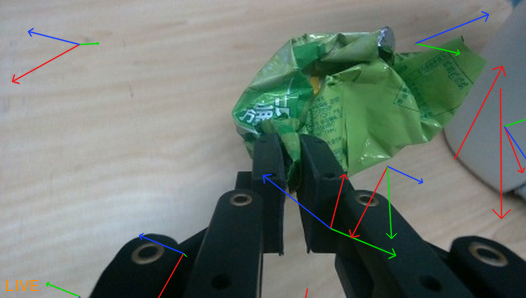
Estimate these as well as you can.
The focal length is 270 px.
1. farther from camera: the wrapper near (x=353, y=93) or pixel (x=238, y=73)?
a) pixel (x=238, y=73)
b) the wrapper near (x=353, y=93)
a) pixel (x=238, y=73)
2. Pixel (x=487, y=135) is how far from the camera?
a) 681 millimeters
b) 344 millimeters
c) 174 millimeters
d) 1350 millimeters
c) 174 millimeters
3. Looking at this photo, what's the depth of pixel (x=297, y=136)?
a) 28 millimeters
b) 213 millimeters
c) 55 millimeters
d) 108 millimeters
d) 108 millimeters
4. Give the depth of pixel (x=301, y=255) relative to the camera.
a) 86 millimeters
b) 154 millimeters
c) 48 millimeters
b) 154 millimeters
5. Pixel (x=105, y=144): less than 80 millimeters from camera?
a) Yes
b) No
b) No
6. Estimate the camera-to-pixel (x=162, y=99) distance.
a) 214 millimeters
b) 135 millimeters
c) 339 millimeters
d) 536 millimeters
a) 214 millimeters
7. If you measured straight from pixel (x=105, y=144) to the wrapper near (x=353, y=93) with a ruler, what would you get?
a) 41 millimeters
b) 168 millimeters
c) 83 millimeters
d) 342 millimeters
b) 168 millimeters
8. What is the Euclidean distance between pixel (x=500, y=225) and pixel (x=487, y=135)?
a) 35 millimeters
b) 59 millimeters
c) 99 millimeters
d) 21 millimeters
b) 59 millimeters
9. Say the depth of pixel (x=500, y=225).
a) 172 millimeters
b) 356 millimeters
a) 172 millimeters
